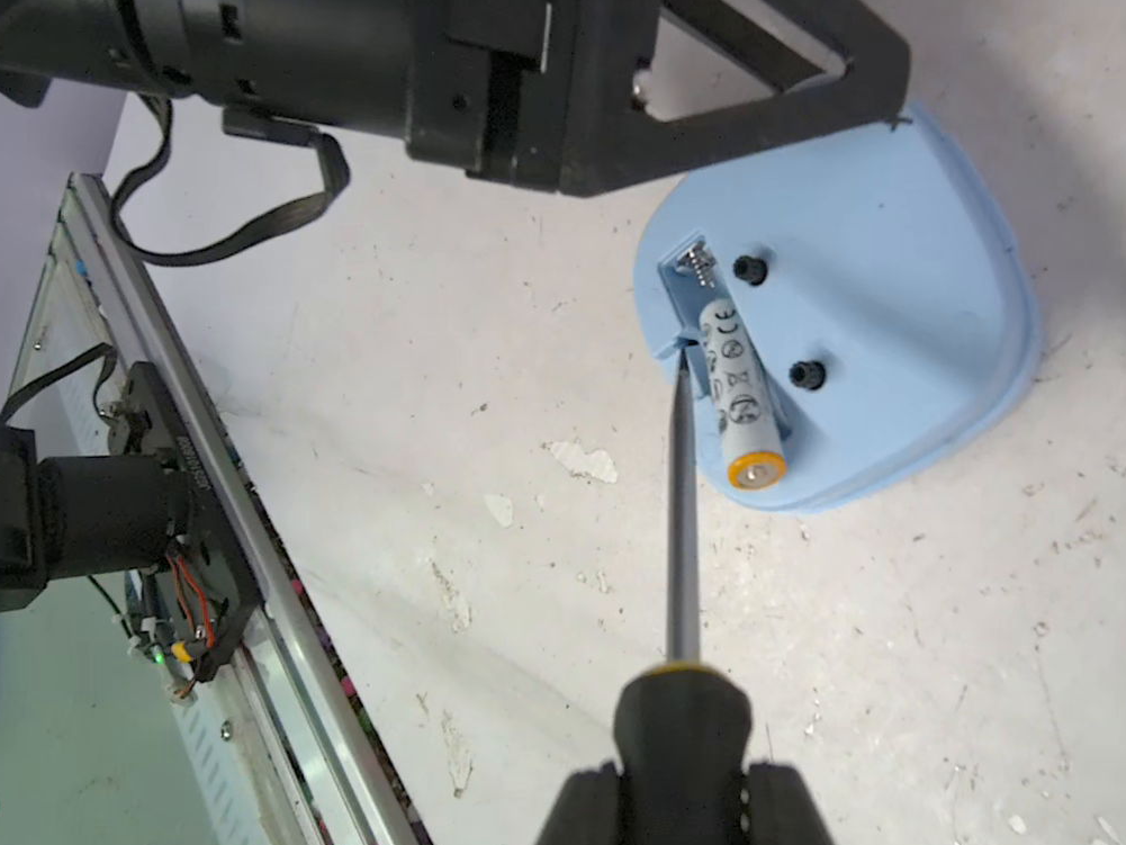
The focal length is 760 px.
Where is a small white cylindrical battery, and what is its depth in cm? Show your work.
Location: (751, 457)
Endpoints: (714, 300), (760, 489)
Apparent size = sqrt((760 - 714)^2 + (489 - 300)^2) = 195 px
True size ≈ 4.7 cm
Depth = focal length * true size / apparent size = 760 * 4.7 / 195 = 18.3 cm
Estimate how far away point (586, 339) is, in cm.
27.8
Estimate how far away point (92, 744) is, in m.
0.53
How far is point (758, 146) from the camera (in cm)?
15.6
